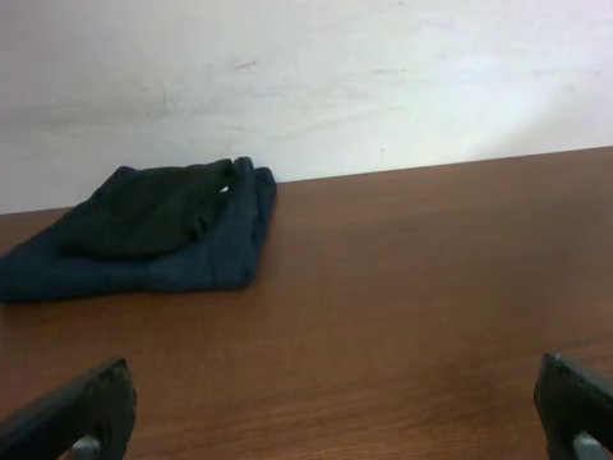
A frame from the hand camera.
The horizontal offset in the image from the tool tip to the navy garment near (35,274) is twenty-nine centimetres to the left.
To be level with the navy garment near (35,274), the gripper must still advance twenty-six centimetres.
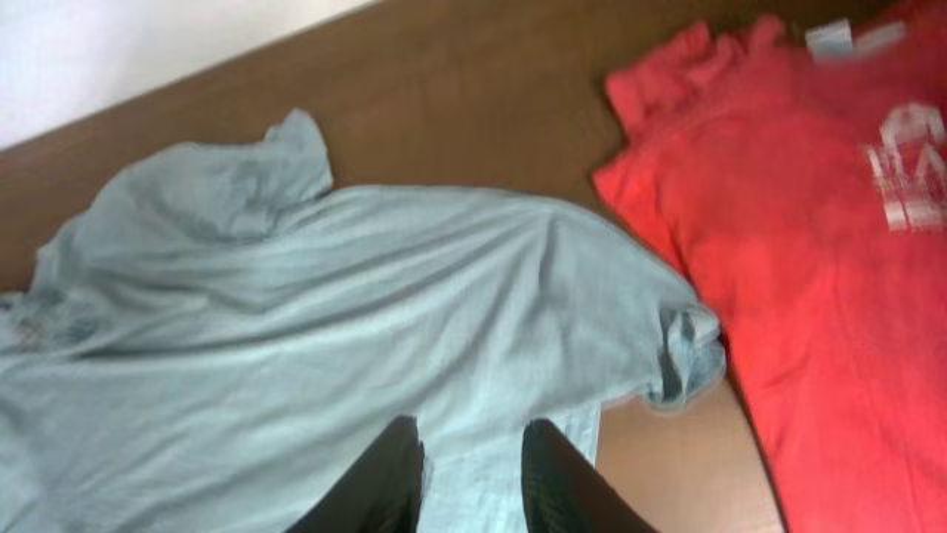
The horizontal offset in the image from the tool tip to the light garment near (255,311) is twenty centimetres to the left.
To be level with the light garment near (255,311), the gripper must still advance thirty-two centimetres.
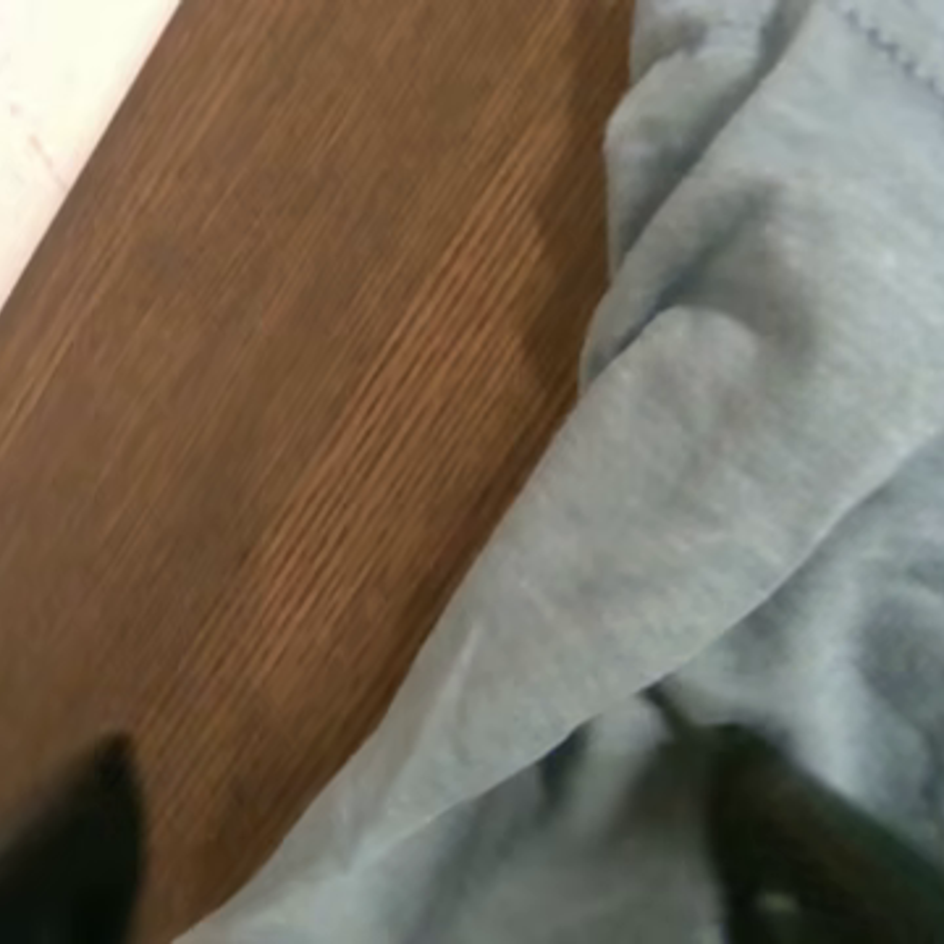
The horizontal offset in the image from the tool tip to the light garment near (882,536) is five centimetres to the right.
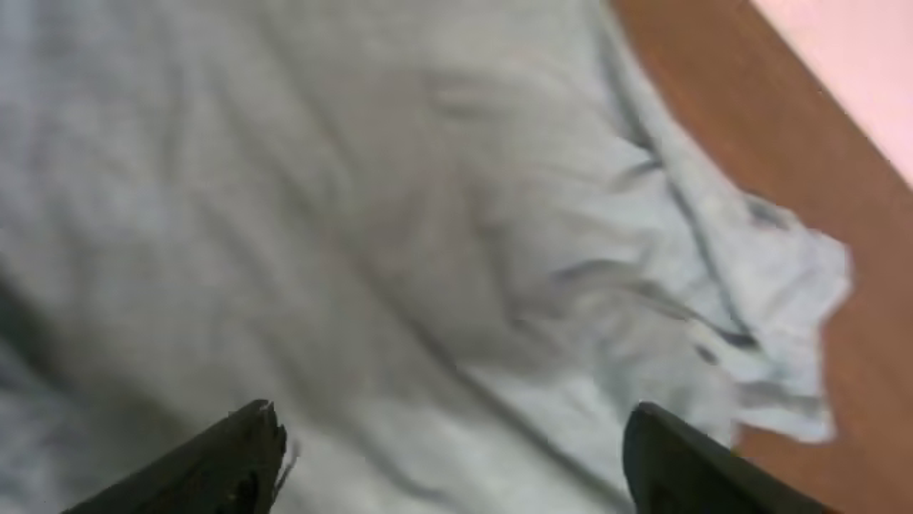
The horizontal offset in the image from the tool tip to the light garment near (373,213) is three centimetres to the left.
